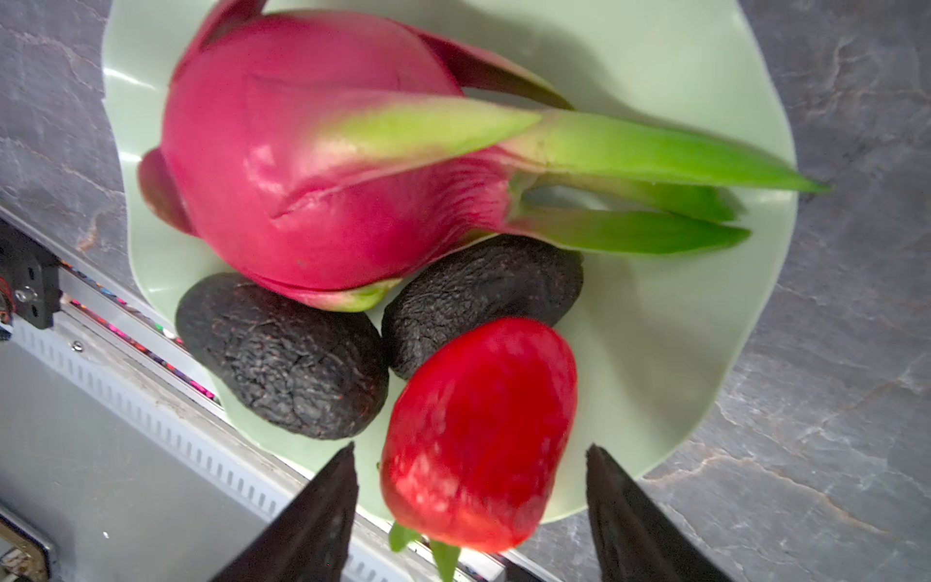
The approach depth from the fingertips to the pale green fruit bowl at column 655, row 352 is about 2 centimetres.
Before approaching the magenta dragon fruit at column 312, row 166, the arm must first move 3 centimetres to the left and 8 centimetres up.
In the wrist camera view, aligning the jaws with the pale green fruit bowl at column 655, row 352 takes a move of 6 centimetres to the right and 2 centimetres up.
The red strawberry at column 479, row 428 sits 2 centimetres from the gripper's fingertips.
